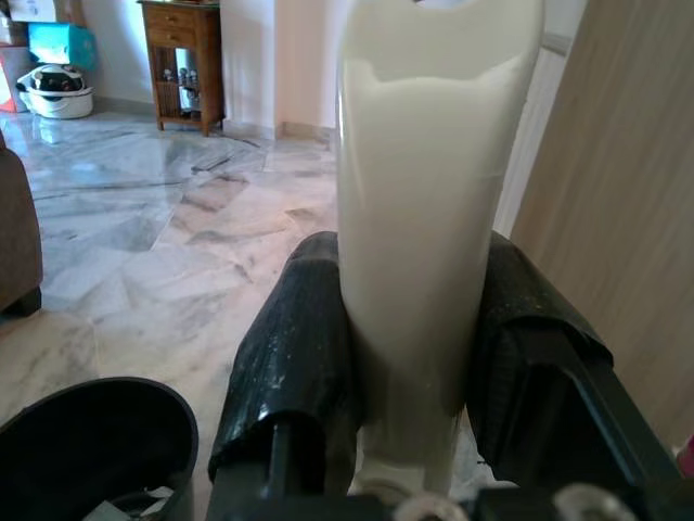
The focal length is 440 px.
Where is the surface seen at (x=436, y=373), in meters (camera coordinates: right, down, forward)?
(0.013, 0.018, 0.065)

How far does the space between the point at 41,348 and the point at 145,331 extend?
0.775 feet

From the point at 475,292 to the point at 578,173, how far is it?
0.758 meters

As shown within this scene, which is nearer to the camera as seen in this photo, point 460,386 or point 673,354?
point 460,386

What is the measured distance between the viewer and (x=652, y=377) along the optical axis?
0.839 meters

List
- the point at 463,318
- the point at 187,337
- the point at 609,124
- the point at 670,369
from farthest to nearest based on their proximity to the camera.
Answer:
the point at 187,337 → the point at 670,369 → the point at 609,124 → the point at 463,318

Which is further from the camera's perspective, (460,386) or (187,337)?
(187,337)

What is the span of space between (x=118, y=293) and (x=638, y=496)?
1.411 meters

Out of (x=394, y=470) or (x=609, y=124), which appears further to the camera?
(x=609, y=124)

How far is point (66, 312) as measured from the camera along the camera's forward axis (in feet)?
3.934

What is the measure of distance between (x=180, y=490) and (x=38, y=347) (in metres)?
0.784

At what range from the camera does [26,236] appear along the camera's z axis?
104.4 cm

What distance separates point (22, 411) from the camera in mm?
611

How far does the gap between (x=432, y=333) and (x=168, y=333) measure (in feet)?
3.999

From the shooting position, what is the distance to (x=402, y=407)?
69 millimetres

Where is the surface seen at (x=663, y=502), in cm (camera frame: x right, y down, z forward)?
(6.8, 5.3, 9.5)

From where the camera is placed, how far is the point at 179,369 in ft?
3.479

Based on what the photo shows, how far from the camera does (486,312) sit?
61 millimetres

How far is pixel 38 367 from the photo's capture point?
3.381 feet

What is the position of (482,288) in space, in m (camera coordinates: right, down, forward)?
(0.019, 0.005, 0.061)

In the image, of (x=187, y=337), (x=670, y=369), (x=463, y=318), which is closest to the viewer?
(x=463, y=318)

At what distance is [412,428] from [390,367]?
1.3 cm

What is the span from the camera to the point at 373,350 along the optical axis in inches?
2.55
